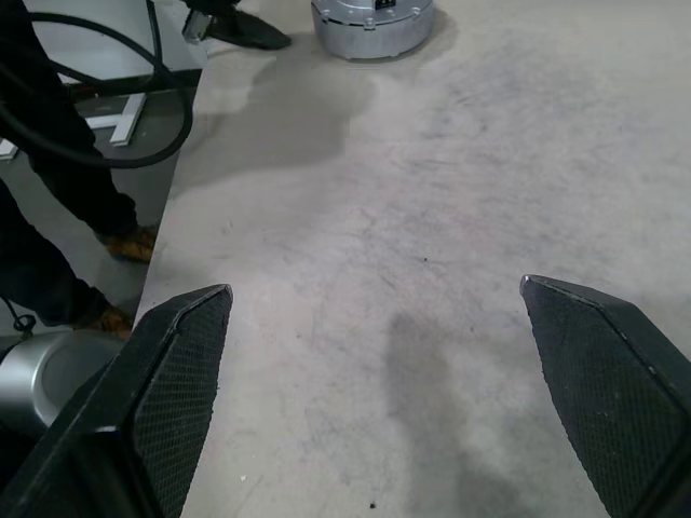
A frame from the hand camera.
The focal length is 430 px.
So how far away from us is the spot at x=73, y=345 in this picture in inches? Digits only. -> 13.2
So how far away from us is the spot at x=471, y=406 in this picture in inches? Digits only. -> 6.7
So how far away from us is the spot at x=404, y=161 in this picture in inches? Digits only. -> 10.1
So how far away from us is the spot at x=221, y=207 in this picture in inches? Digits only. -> 9.9
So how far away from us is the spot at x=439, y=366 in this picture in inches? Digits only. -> 7.2
